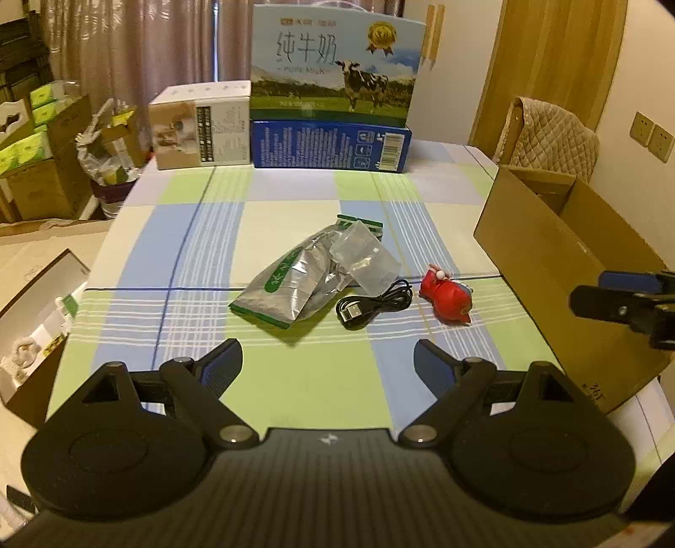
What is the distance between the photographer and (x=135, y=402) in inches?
2.51

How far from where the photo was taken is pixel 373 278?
346mm

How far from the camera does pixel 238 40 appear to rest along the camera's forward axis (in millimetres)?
1129

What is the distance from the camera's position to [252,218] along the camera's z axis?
1.424 ft

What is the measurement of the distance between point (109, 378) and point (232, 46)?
5.056ft

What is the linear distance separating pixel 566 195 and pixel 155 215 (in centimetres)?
69.1

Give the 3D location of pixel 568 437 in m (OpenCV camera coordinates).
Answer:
(0.053, 0.037, 0.047)

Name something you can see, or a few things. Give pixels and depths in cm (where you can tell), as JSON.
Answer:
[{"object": "foil pouch", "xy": [295, 278], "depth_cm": 31.4}, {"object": "small clear bag", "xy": [364, 258]}]

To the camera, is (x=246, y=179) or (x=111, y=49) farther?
(x=111, y=49)

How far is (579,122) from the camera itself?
64.8cm

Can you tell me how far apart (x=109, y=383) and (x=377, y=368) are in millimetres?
253

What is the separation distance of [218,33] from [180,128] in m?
1.040

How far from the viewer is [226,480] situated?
45 millimetres

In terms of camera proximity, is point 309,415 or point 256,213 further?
point 256,213

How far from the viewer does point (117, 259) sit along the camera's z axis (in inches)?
13.76

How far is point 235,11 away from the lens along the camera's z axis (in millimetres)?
1014

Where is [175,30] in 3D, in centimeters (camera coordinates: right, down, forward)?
(-71.1, -109.8, 102.1)

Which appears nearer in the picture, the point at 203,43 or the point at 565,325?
the point at 565,325
